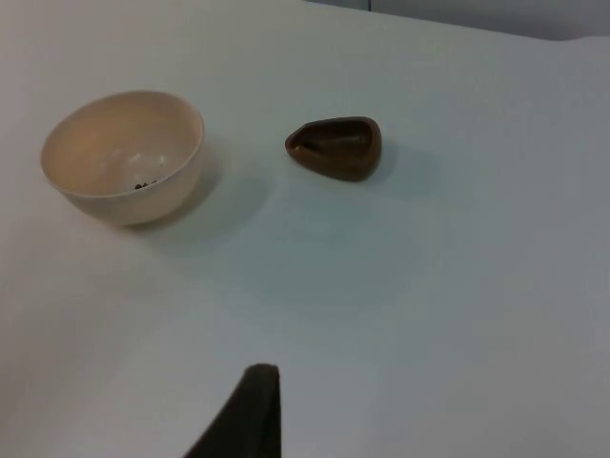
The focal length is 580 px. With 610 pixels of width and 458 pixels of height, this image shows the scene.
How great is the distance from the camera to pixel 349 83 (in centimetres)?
66.6

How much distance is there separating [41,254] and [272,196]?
0.217 meters

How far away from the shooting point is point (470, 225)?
0.512 m

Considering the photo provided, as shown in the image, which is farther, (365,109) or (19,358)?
(365,109)

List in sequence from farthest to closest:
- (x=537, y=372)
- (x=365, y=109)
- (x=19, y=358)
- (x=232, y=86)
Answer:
(x=232, y=86)
(x=365, y=109)
(x=19, y=358)
(x=537, y=372)

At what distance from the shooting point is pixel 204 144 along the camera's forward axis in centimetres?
61.7

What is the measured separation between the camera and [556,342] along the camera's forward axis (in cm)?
43.1

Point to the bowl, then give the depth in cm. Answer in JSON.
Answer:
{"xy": [125, 156], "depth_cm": 58.9}

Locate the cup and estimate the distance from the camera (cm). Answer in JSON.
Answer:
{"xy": [335, 147], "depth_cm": 57.6}

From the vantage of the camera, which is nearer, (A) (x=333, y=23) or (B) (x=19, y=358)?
(B) (x=19, y=358)

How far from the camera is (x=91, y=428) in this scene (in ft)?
1.375

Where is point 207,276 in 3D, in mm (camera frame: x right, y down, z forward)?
(-83, 26, 500)

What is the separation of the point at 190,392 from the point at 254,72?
41.5cm

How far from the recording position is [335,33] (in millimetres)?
736

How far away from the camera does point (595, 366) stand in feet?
1.365

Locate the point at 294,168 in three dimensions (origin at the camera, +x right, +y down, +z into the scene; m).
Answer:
(-0.010, -0.077, 0.581)

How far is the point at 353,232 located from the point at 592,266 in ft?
0.643

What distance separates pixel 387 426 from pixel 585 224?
0.253 m

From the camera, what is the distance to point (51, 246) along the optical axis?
1.770 ft
